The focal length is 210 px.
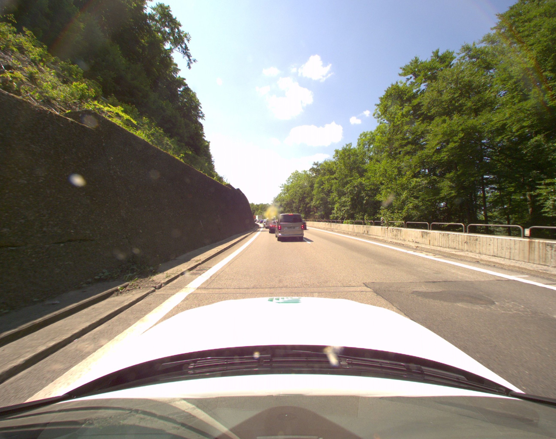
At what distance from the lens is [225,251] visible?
10.1 m

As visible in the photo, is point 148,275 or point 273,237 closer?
point 148,275

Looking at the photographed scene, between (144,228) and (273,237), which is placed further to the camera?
(273,237)

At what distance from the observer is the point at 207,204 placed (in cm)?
1365

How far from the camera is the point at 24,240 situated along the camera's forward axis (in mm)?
3422

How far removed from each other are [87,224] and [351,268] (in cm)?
684

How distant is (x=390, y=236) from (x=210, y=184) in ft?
44.2

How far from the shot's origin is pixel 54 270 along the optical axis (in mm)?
3709

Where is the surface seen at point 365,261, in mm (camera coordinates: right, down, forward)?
(2947, 1513, 7326)

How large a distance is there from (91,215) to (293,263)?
5545mm

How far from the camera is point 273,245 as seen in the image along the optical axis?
1245 centimetres

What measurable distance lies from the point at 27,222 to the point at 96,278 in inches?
60.4

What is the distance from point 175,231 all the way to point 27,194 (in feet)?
15.4

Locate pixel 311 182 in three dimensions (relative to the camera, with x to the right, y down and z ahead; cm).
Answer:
(789, -941, 5617)

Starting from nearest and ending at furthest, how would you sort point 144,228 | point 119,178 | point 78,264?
point 78,264
point 119,178
point 144,228

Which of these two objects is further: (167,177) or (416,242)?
(416,242)

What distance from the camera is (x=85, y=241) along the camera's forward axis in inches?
174

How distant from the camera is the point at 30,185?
3.75 metres

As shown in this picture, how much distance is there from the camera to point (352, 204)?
3545 cm

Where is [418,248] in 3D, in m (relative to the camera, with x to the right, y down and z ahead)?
(6.57, 1.45, 10.01)

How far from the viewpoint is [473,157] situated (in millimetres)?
13671

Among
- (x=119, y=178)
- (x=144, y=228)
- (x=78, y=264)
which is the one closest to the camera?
(x=78, y=264)

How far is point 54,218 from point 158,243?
9.89ft
